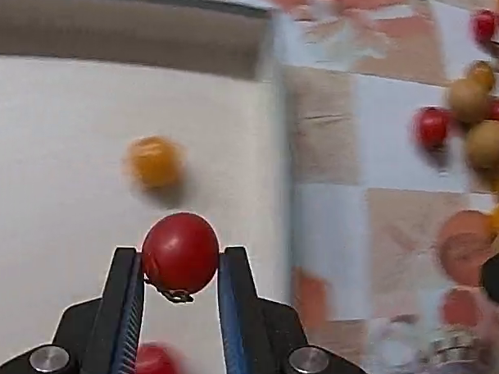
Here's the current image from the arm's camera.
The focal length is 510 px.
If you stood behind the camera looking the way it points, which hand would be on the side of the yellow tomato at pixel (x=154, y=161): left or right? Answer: Left
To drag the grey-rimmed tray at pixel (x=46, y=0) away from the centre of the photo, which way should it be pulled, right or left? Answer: Left
